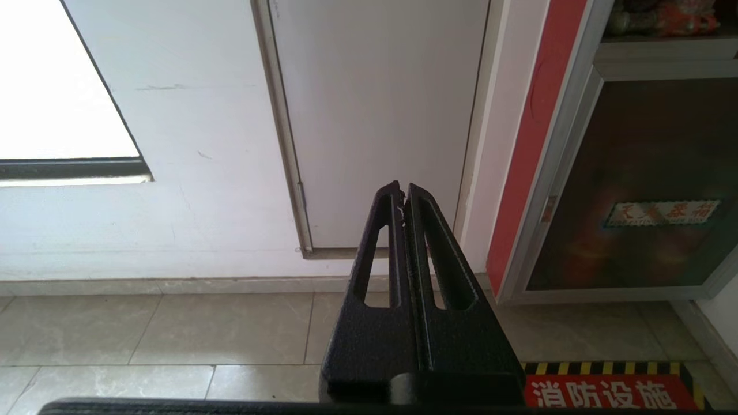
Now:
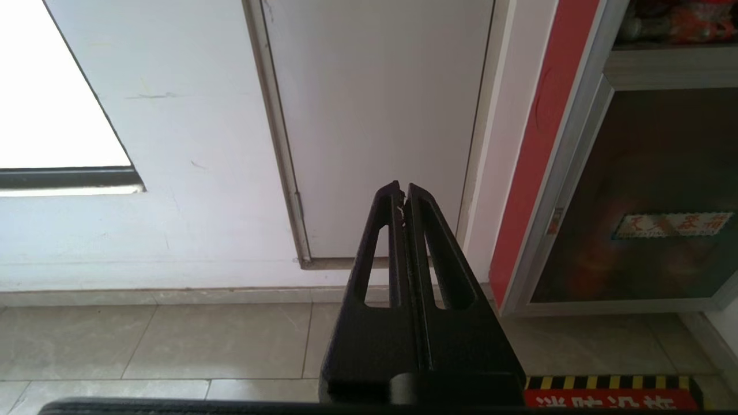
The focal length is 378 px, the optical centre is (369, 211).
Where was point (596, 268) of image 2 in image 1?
[589, 256]
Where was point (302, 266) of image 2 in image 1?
[304, 256]
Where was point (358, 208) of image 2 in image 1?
[359, 198]
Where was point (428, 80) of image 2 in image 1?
[426, 73]
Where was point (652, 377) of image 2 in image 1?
[644, 363]
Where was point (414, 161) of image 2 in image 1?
[413, 152]
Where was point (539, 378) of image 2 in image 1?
[535, 364]
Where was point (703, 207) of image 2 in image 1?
[691, 196]
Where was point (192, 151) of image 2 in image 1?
[199, 141]
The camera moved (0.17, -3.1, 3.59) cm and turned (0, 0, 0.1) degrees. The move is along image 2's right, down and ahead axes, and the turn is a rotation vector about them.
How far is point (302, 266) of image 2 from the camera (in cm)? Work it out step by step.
Match in image 1: (304, 256)
Lens distortion: small
With the camera's turn undone = (304, 256) rotated by (0, 0, -0.1) degrees = (304, 256)
Shift in y = 256 - 266 = -10 px
Pixels from centre = 256 - 211 = 45 px
Depth = (focal length * move down - pixels from centre * move ahead) / shift = (378 * (-3.1) - 45 * 3.59) / (-10) = (-1171.8 - 161.55) / (-10) = -1333.35 / (-10) = 133.3 cm
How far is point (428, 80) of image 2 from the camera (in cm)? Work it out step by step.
Match in image 1: (426, 73)
Lens distortion: small
With the camera's turn undone = (426, 73) rotated by (0, 0, -0.1) degrees = (426, 73)
Shift in y = 73 - 80 = -7 px, too small to triangulate
Depth by eye: about 93.3 cm
